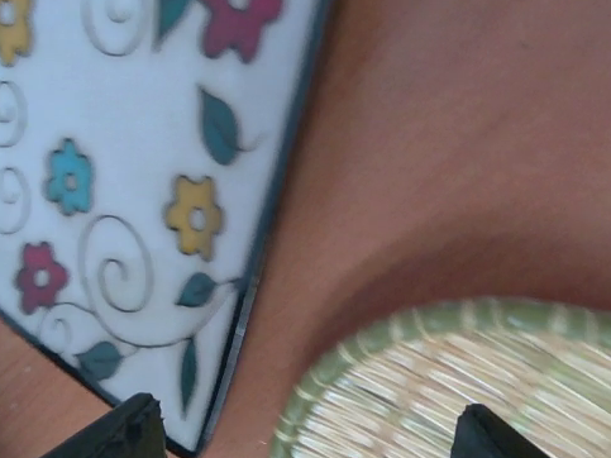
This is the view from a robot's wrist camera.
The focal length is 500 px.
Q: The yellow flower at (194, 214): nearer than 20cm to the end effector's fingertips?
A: Yep.
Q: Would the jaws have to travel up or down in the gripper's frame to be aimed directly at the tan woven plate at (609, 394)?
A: It's down in the gripper's frame.
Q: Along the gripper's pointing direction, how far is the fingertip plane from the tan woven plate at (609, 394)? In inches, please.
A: 1.1in.
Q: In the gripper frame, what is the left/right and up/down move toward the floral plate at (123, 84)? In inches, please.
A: You'd move 3.1in left and 1.6in up.
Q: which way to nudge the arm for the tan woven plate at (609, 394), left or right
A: My answer: right.
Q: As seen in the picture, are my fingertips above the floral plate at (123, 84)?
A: Nope.
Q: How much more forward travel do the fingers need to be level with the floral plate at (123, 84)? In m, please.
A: Looks like 0.139m.
